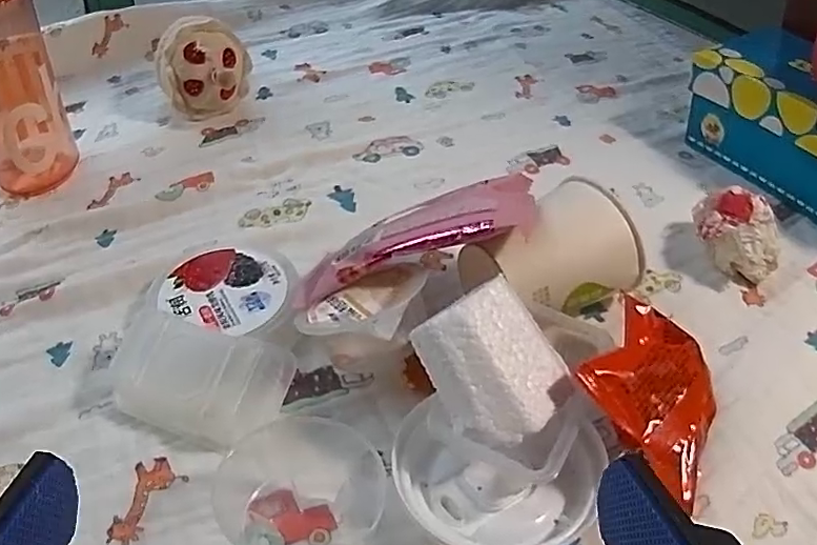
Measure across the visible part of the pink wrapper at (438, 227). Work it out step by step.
True size: about 13.2 cm
Opposite edges: (307, 274), (531, 195)
Apparent size = sqrt((531 - 307)^2 + (274 - 195)^2) = 238 px
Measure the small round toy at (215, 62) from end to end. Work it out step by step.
True size: about 8.1 cm
Opposite edges: (157, 76), (249, 55)
Apparent size = sqrt((249 - 157)^2 + (76 - 55)^2) = 94 px
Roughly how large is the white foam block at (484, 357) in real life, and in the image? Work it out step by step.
True size: about 6.3 cm
Opposite edges: (451, 304), (534, 434)
Apparent size = sqrt((534 - 451)^2 + (434 - 304)^2) = 154 px
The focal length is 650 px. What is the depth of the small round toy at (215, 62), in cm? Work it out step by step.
Distance from the camera = focal length * true size / apparent size = 650 * 8.1 / 94 = 56.0 cm
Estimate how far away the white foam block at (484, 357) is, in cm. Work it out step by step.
Distance from the camera = focal length * true size / apparent size = 650 * 6.3 / 154 = 26.6 cm
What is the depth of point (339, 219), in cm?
43.2
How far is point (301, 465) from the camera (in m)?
0.293
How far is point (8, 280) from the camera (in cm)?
40.4
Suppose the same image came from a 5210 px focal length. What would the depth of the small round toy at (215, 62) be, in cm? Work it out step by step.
Distance from the camera = focal length * true size / apparent size = 5210 * 8.1 / 94 = 448.9 cm
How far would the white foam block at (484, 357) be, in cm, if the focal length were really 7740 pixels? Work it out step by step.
Distance from the camera = focal length * true size / apparent size = 7740 * 6.3 / 154 = 316.6 cm
